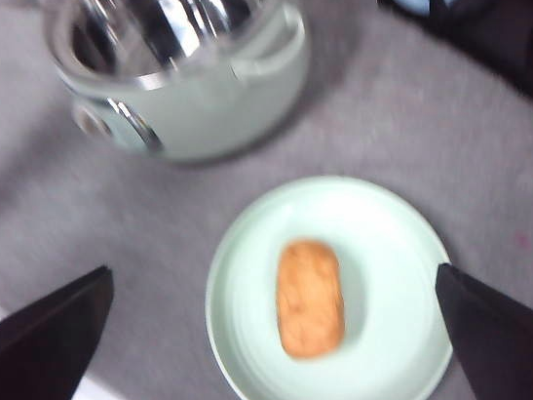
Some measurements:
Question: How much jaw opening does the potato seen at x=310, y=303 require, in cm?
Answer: 4.8 centimetres

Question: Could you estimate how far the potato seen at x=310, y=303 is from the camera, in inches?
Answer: 12.7 inches

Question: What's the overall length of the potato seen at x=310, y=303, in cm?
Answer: 8.6 centimetres

